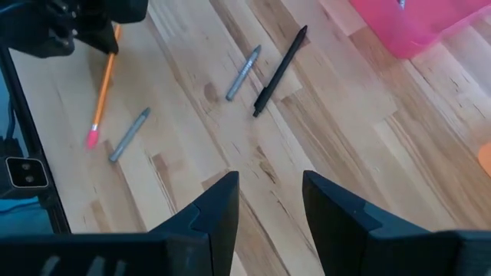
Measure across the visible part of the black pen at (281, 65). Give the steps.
Physical size ~ 14.4 cm
Edge pixels: (253, 115), (305, 25)
Size in pixels = sqrt((305 - 253)**2 + (115 - 25)**2) = 104 px
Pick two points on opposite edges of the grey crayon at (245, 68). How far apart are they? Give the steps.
Physical size ~ 8.9 cm
Edge pixels: (227, 100), (260, 45)
Size in pixels = sqrt((260 - 227)**2 + (100 - 45)**2) = 64 px
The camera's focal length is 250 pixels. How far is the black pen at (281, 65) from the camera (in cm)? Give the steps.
Depth = focal length * physical size / size in pixels = 250 * 14.4 / 104 = 34.6 cm
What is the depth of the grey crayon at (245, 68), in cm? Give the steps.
Depth = focal length * physical size / size in pixels = 250 * 8.9 / 64 = 34.8 cm
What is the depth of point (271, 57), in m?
0.342
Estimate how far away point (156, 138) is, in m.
0.337
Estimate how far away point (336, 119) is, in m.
0.314
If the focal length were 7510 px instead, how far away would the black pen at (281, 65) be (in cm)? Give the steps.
Depth = focal length * physical size / size in pixels = 7510 * 14.4 / 104 = 1039.8 cm
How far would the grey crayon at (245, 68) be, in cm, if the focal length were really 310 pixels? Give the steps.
Depth = focal length * physical size / size in pixels = 310 * 8.9 / 64 = 43.1 cm
